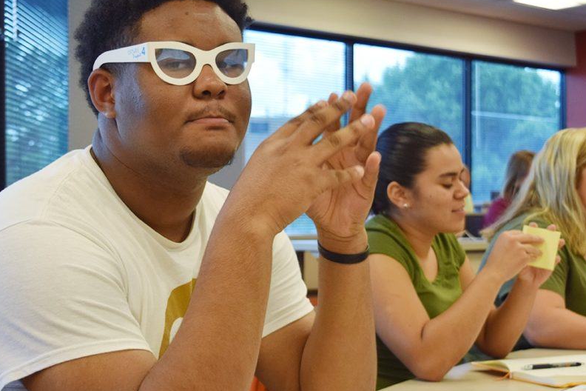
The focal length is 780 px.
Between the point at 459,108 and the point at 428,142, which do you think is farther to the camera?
the point at 459,108

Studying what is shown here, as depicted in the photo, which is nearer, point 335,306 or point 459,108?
point 335,306

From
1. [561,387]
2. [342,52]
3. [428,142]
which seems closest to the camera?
[561,387]

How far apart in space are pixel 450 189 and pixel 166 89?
49.6 inches

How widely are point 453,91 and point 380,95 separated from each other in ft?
3.54

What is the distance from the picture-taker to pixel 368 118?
3.66ft

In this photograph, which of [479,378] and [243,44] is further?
[479,378]

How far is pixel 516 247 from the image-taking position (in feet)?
6.69

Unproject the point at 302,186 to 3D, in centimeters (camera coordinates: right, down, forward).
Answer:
(1, -1, 107)

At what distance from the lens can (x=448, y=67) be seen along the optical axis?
858 centimetres

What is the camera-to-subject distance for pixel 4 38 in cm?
348

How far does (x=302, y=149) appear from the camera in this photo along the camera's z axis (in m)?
1.07

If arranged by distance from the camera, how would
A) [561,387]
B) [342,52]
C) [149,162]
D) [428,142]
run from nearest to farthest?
[149,162], [561,387], [428,142], [342,52]

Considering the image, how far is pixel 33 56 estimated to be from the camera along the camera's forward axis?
404cm

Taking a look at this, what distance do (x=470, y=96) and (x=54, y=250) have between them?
8.14 m

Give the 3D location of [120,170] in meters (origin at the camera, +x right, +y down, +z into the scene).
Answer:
(-0.29, -0.04, 1.29)

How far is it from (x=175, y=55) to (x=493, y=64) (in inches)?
325

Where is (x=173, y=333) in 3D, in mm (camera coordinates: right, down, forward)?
(-189, 218, 1221)

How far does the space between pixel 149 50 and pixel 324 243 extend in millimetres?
438

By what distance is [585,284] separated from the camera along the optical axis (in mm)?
2591

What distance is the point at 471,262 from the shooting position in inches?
204

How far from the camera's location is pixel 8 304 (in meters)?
0.99

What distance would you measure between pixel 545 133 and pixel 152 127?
8954 mm
